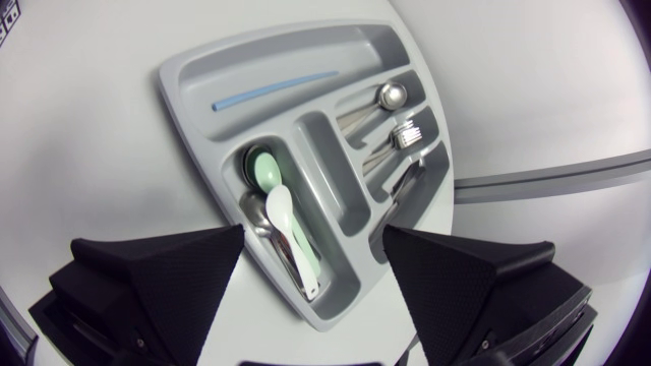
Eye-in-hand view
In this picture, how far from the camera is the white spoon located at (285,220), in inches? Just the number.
7.6

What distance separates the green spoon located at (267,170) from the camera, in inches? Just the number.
7.6

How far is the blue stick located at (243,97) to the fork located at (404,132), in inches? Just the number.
10.1

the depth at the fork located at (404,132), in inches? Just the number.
13.8

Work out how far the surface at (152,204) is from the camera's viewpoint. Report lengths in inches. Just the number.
5.8

